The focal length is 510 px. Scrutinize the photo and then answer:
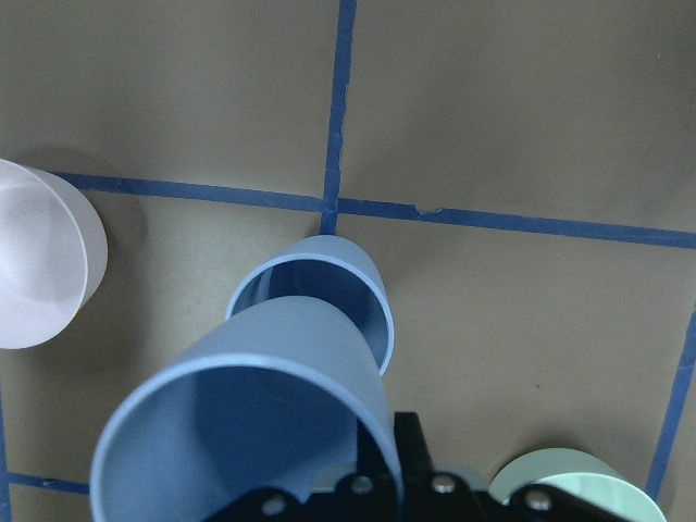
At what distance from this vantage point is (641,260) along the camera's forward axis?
12.47 inches

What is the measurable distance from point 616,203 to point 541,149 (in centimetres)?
5.8

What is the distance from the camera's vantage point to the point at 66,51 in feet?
1.033

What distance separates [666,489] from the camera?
0.352 metres

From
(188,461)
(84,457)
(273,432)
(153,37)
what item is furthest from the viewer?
(84,457)

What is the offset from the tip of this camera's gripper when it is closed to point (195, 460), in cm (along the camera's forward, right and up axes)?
(1.1, -6.4, -1.0)

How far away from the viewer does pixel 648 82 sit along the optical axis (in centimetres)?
29.3

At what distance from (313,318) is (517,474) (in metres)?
0.232

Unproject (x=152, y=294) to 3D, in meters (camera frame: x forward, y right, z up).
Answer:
(0.347, -0.135, -0.023)

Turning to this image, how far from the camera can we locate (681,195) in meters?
0.306

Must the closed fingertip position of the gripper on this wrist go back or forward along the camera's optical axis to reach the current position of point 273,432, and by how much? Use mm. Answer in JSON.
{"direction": "forward", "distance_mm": 47}

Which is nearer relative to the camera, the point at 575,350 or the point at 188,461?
the point at 188,461

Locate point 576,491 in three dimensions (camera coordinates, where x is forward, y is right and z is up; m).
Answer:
(0.355, 0.159, -0.162)

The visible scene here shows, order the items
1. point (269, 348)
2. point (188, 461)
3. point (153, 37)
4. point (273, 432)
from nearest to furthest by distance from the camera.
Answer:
point (269, 348) → point (188, 461) → point (273, 432) → point (153, 37)

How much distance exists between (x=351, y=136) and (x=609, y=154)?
15.6cm

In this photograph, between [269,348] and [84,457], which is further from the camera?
[84,457]

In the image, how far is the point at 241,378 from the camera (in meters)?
0.217

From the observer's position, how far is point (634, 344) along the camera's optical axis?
0.329m

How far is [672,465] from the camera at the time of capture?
34.8 cm

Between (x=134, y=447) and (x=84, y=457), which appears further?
(x=84, y=457)

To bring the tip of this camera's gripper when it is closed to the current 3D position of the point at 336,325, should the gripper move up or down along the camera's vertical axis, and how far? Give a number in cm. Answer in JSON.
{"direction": "up", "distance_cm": 3.4}

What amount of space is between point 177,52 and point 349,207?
0.141m

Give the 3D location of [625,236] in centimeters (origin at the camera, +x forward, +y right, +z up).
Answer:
(31.4, 17.1, 1.5)

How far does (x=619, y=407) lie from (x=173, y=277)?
0.314 metres

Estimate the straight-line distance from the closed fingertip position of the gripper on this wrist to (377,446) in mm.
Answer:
29

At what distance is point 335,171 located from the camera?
31.9cm

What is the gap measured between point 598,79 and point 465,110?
0.078m
